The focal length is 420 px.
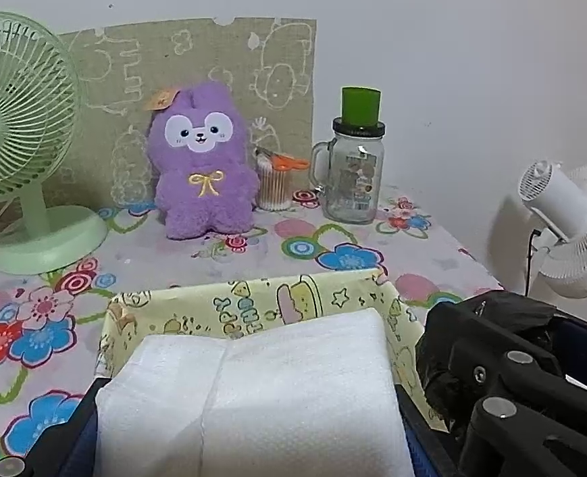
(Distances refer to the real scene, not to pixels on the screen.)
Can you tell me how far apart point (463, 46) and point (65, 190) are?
726 millimetres

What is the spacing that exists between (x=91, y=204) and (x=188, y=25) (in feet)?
1.053

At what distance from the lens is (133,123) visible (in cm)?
57.7

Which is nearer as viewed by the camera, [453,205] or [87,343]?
[87,343]

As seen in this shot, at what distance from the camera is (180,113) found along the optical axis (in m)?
0.533

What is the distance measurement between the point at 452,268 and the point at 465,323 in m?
0.410

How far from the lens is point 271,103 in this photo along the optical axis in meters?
0.623

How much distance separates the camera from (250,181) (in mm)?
551

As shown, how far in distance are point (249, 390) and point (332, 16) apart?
624mm

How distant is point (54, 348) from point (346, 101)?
45.2 cm

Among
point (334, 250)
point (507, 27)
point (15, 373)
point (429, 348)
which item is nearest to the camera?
point (429, 348)

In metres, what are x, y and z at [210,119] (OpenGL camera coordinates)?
(-0.109, 0.162, -0.539)

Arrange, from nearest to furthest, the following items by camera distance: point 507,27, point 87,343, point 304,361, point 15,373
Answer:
point 304,361, point 15,373, point 87,343, point 507,27

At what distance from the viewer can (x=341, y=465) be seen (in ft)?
0.256

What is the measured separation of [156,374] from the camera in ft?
0.335

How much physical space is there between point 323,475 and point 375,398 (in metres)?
0.022

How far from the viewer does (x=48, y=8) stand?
45.4cm

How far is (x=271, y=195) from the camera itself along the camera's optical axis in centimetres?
60.7

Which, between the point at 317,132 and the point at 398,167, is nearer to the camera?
the point at 317,132

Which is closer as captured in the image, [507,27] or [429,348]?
[429,348]

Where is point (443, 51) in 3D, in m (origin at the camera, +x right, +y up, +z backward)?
(0.270, 0.332, -0.650)

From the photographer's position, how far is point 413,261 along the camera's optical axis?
0.506m

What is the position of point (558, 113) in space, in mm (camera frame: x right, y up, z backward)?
(603, 292, -772)
